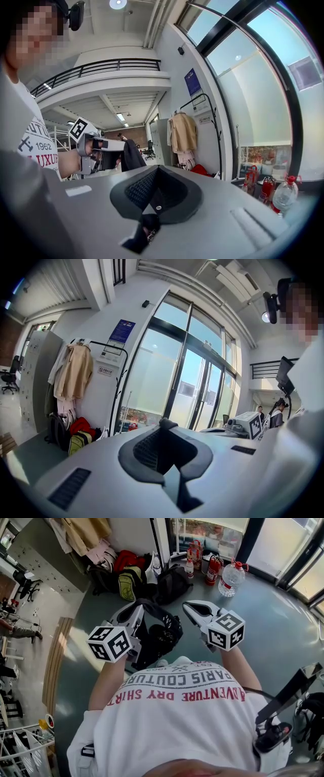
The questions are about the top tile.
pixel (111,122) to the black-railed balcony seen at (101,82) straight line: 4.40 m
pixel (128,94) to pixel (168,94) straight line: 1.38 m
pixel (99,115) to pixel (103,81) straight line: 2.80 m
